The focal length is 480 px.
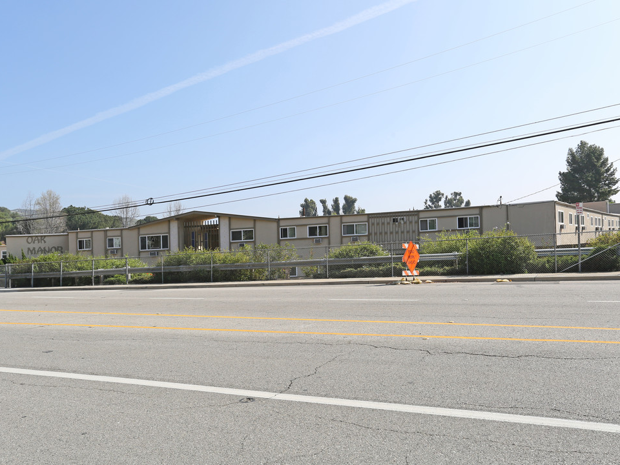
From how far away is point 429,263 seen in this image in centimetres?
2232

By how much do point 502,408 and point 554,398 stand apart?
0.62m

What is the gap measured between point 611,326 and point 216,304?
1025 cm

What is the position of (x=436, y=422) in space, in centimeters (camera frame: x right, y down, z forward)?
(112, 168, 417)

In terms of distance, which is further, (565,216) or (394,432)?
(565,216)

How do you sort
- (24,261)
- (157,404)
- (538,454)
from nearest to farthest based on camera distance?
(538,454)
(157,404)
(24,261)

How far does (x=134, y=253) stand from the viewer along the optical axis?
4697cm

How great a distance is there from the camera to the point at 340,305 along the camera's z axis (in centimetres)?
1265

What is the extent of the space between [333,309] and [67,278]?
25.8 m

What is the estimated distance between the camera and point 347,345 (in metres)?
7.39

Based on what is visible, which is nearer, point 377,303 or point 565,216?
point 377,303

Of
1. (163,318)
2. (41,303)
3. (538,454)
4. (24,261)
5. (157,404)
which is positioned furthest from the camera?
(24,261)

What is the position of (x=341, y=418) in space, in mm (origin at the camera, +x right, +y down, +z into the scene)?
(290, 1714, 4387)

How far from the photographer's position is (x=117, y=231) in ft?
157

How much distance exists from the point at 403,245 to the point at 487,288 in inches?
210

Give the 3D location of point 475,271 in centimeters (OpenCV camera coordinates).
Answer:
(721, 171, 2058)

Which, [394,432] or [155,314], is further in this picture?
[155,314]

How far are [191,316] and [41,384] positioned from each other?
590 cm

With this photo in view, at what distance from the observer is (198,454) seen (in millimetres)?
3803

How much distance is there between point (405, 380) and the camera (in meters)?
5.44

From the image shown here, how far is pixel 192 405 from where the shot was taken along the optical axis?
4.97 metres

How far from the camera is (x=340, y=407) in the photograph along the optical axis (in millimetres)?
4653

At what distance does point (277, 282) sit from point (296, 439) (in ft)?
61.3
